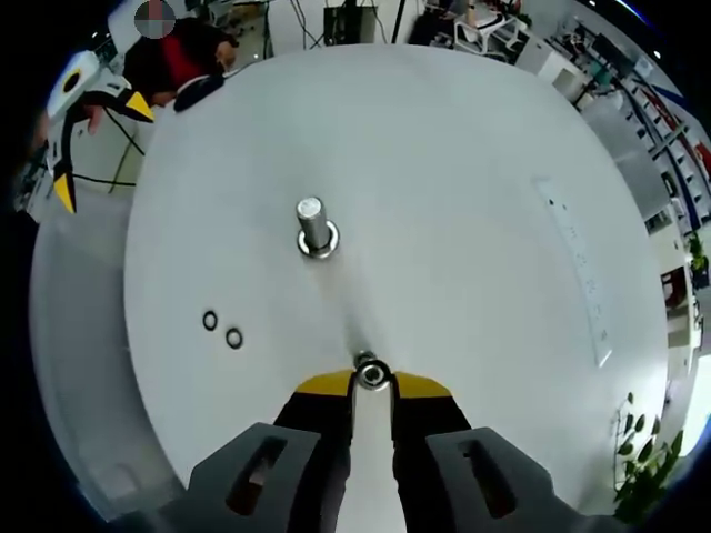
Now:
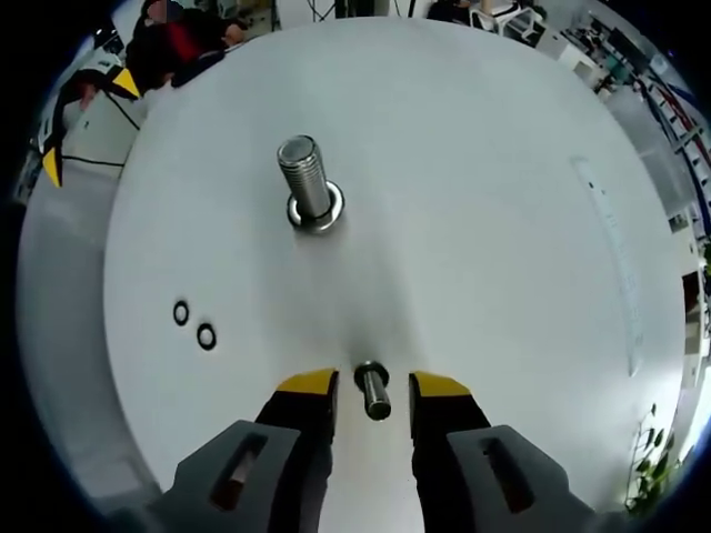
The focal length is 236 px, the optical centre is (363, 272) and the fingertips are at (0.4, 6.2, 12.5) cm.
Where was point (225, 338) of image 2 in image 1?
[251, 339]
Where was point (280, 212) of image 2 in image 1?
[290, 240]
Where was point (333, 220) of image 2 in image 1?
[332, 250]
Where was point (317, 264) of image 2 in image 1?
[321, 284]
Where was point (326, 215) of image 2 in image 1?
[326, 246]
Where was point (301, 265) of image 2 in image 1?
[308, 285]
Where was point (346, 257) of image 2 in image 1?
[344, 279]
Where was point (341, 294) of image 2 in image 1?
[341, 307]
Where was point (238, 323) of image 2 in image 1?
[260, 328]
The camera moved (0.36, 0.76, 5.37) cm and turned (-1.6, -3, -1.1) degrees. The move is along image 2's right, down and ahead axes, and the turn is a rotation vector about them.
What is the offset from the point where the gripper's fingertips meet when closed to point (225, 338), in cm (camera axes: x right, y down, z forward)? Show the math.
Same point in image 1: (251, 339)
Lens distortion: too large to triangulate
Estimated depth ≈ 13.5 cm
Right of the camera ≈ -9.2 cm
Down from the camera ≈ 4.5 cm
From the fingertips = (right, down, depth) - fingertips = (-9.2, 4.5, 13.5) - (0.4, 6.2, 12.5) = (-9.6, -1.7, 1.0) cm
Is that point where the fingertips would close? no
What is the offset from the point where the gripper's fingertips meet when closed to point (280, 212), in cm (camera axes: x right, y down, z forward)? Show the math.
Same point in image 1: (290, 240)
Lens distortion: too large to triangulate
Estimated depth ≈ 15.5 cm
Right of the camera ≈ -5.8 cm
Down from the camera ≈ -4.2 cm
From the fingertips = (right, down, depth) - fingertips = (-5.8, -4.2, 15.5) - (0.4, 6.2, 12.5) = (-6.2, -10.4, 3.0) cm
Is that point where the fingertips would close? no
